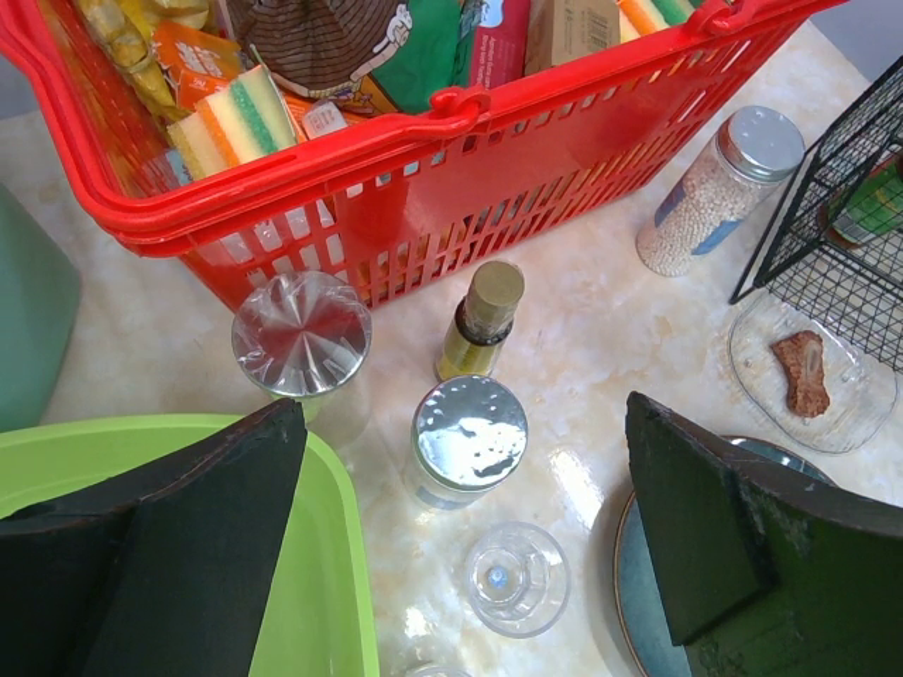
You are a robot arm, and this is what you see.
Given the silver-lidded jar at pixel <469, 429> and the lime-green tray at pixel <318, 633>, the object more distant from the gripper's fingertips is the lime-green tray.
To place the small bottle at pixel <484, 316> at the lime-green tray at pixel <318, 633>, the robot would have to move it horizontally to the left in the image.
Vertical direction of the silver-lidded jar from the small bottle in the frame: down
